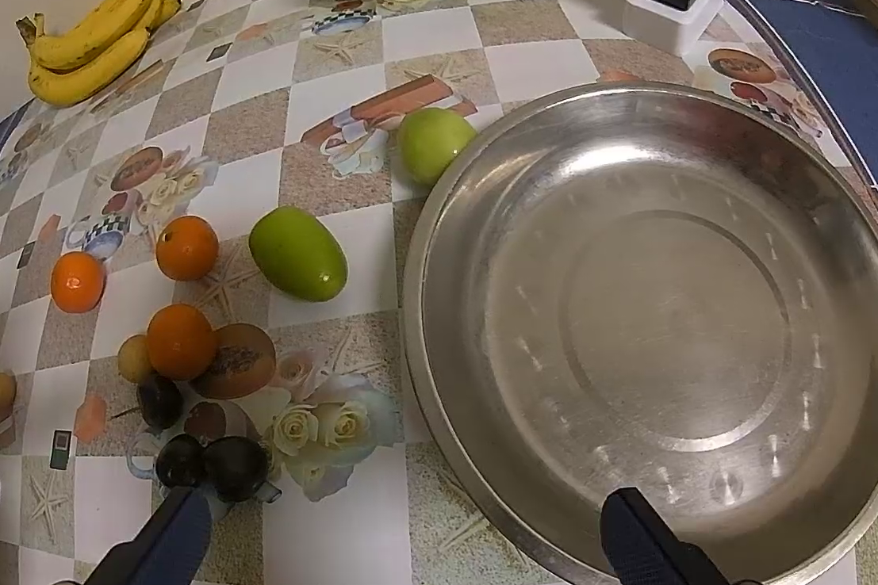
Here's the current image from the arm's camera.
Q1. If the image centre were the origin and the x-axis pointed right, would the dark round fruit located at (235, 463)'s x value be negative or positive?
A1. negative

Q2. Suppose a toy car drives from the orange located at (186, 248) straight to the photo's right side. Does it have to cross the middle of the photo?
A2. yes

